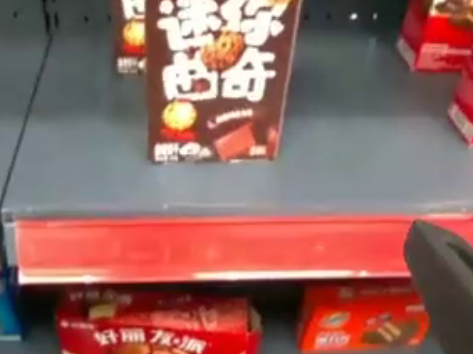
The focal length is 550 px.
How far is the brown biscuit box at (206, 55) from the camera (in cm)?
34.8
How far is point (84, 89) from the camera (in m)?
0.463
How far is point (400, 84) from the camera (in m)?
0.467
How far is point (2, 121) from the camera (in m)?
0.427
